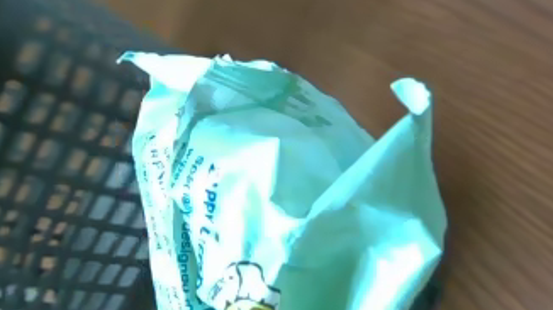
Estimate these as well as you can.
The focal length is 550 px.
At which pixel can you see the packet, and how far away, in centimeters? Answer none if you can't see it.
=> (268, 231), 7.1 cm
